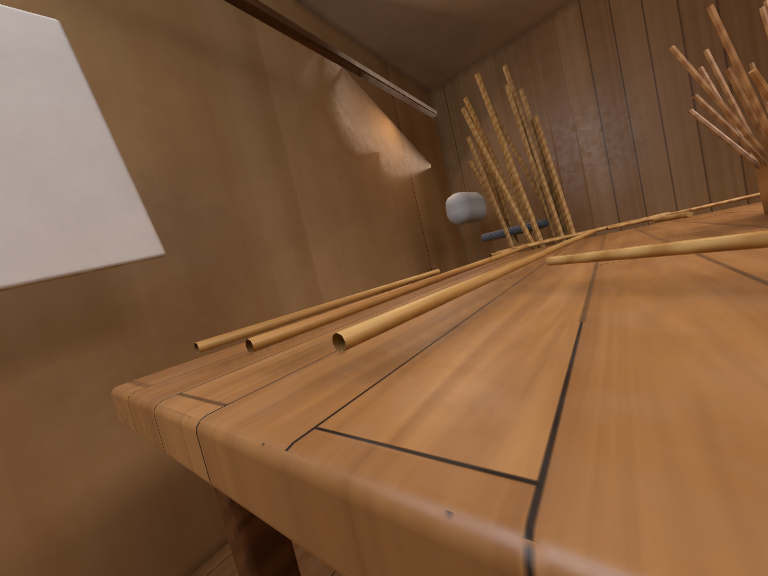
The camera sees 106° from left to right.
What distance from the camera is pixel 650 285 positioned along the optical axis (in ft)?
1.018

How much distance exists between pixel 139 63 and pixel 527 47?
2720mm

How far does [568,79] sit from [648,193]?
1067 mm

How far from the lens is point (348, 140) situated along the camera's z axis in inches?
73.81

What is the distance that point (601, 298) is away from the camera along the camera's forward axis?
0.305m

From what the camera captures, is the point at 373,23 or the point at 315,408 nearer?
the point at 315,408

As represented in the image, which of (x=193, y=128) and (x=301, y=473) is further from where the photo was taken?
(x=193, y=128)

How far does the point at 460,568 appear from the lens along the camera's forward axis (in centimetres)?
9.1

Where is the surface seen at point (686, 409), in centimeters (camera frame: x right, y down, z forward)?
(11.9, 4.8, 11.5)

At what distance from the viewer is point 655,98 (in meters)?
2.023

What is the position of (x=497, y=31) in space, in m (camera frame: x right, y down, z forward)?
(0.898, -2.030, 2.317)

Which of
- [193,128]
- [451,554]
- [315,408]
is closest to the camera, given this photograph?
[451,554]

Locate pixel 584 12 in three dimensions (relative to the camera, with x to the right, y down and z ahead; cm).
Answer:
(147.6, -202.8, 215.6)

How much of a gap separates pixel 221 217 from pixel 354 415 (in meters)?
1.256

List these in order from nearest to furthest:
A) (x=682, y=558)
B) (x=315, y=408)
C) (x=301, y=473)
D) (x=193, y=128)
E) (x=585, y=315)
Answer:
(x=682, y=558) → (x=301, y=473) → (x=315, y=408) → (x=585, y=315) → (x=193, y=128)

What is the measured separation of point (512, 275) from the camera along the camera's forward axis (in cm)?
68.0

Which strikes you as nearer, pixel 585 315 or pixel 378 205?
pixel 585 315

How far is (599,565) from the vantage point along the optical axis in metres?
0.071

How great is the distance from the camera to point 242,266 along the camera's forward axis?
122.8cm

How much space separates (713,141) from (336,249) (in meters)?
2.533

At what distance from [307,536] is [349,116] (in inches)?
85.56

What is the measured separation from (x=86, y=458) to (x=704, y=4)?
147.21 inches

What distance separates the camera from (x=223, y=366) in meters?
0.413
